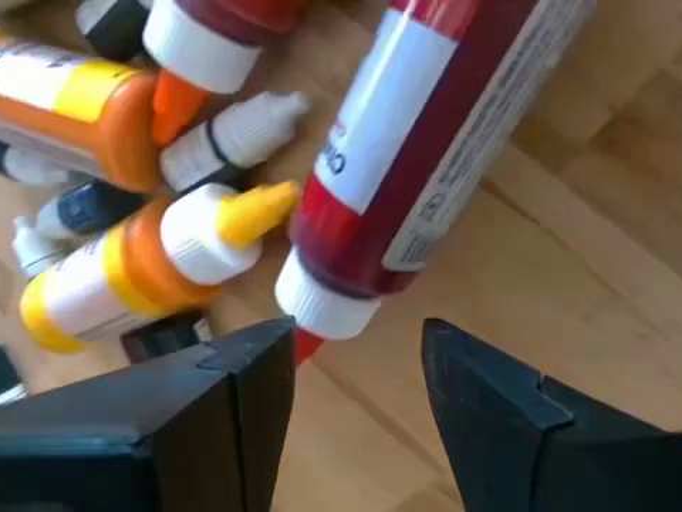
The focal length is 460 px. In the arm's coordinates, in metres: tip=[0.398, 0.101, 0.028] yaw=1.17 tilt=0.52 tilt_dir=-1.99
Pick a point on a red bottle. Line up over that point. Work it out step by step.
Red bottle: at (434, 135)
Where the gripper would land: (379, 319)
Offset right in the picture ≈ 0.013 m
Offset up in the picture ≈ 0.047 m
Picture right, in the arm's axes = (cos(yaw), sin(yaw)) = (cos(1.17), sin(1.17)) = (0.390, 0.921)
Picture up, in the arm's axes = (-sin(yaw), cos(yaw)) = (-0.921, 0.390)
Move = offset right × picture right + offset up × picture up = 0.013 × (0.390, 0.921) + 0.047 × (-0.921, 0.390) = (-0.038, 0.030) m
Target = tip + move = (0.398, 0.101) + (-0.038, 0.030) = (0.360, 0.131) m
Length of the move = √((-0.038)² + 0.030²) = 0.048 m
Lined up before the move (within 0.02 m)? 0.048 ≥ 0.02, so no
